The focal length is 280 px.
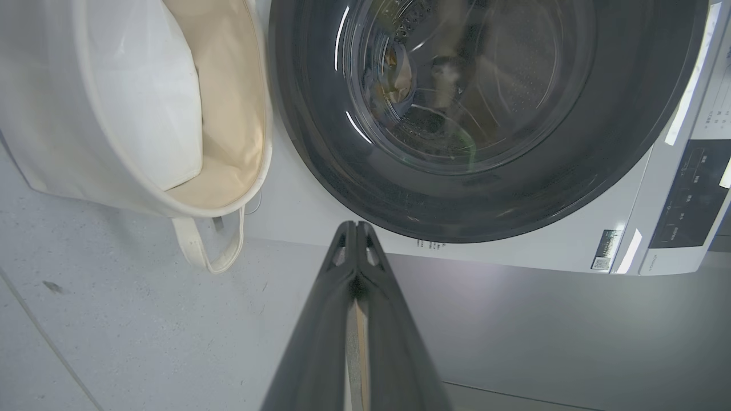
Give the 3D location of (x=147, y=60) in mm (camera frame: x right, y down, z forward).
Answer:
(-193, -123, 239)

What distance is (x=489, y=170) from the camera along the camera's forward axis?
36.5cm

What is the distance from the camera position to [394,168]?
396 mm

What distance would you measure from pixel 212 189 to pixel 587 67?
43.3 centimetres

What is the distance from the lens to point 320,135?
35.5 centimetres

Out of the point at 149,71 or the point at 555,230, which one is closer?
the point at 149,71

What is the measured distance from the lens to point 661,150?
0.29 meters

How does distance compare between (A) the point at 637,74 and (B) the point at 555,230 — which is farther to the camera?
(B) the point at 555,230

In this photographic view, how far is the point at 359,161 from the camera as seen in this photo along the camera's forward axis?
1.261 feet

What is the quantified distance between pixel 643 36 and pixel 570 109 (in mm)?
88

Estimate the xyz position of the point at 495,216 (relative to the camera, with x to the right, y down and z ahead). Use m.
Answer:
(0.163, 0.021, 0.342)

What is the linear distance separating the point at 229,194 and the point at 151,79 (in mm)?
132

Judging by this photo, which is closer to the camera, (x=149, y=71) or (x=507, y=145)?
(x=149, y=71)

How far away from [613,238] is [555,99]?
192 mm

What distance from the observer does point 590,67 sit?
283 mm

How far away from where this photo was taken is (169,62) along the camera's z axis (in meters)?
0.26

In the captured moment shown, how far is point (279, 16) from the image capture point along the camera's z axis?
0.927ft

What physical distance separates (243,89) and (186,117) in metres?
0.07

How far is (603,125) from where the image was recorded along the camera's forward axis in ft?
0.96

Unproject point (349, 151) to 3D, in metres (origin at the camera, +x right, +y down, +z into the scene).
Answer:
(-0.019, -0.064, 0.378)

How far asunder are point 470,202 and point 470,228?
0.04 meters
